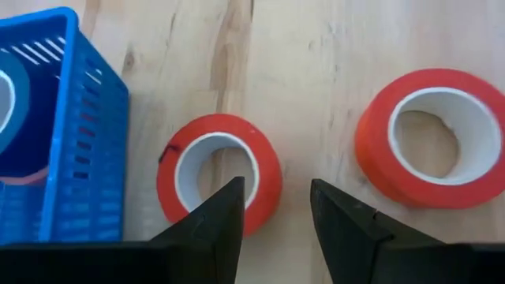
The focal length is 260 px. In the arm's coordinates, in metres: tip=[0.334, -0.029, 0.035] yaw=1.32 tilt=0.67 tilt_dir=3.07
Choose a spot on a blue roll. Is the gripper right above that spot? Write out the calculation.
Blue roll: at (28, 84)
Going straight down, the gripper lands at: (280, 194)
Offset right in the image ≈ -0.119 m
Offset up in the image ≈ 0.050 m
Image right, in the arm's axes = (cos(yaw), sin(yaw)) = (cos(1.32), sin(1.32)) = (0.248, 0.969)
Image up, in the arm's axes = (-sin(yaw), cos(yaw)) = (-0.969, 0.248)
Move = offset right × image right + offset up × image up = -0.119 × (0.248, 0.969) + 0.050 × (-0.969, 0.248) = (-0.078, -0.103) m
New position = tip + move = (0.334, -0.029) + (-0.078, -0.103) = (0.256, -0.132) m
Distance to move = √((-0.078)² + (-0.103)²) = 0.129 m
Lined up (within 0.02 m)? 0.129 ≥ 0.02, so no
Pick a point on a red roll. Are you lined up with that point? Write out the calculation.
Red roll: at (446, 93)
Going straight down, the gripper lands at: (280, 194)
Offset right in the image ≈ 0.076 m
Offset up in the image ≈ 0.041 m
Image right, in the arm's axes = (cos(yaw), sin(yaw)) = (cos(1.32), sin(1.32)) = (0.248, 0.969)
Image up, in the arm's axes = (-sin(yaw), cos(yaw)) = (-0.969, 0.248)
Move = offset right × image right + offset up × image up = 0.076 × (0.248, 0.969) + 0.041 × (-0.969, 0.248) = (-0.021, 0.084) m
New position = tip + move = (0.334, -0.029) + (-0.021, 0.084) = (0.313, 0.055) m
Distance to move = √((-0.021)² + 0.084²) = 0.087 m
Lined up (within 0.02 m)? 0.087 ≥ 0.02, so no
